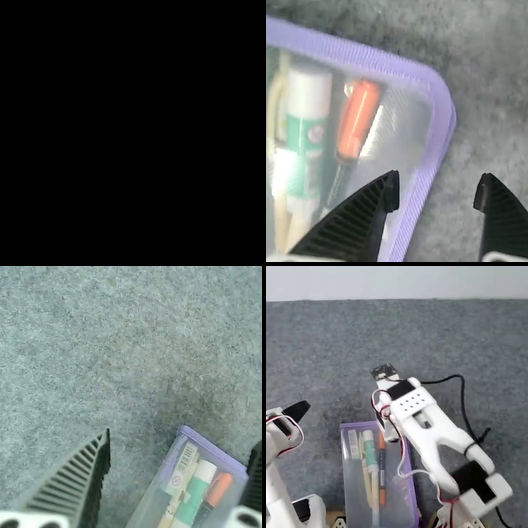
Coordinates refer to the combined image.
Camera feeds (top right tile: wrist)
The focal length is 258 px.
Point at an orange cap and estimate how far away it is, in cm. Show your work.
Location: (359, 115)
Endpoints: (342, 114), (371, 124)
Apparent span = √((371 - 342)² + (124 - 114)²) = 31 px
Physical span ≈ 1.7 cm
Depth = focal length · physical span / apparent span = 258 · 1.7 / 31 = 14.1 cm
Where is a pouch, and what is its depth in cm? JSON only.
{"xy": [433, 149], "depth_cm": 15.8}
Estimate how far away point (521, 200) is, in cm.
17.6
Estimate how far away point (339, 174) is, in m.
0.167
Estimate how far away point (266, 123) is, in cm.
14.9
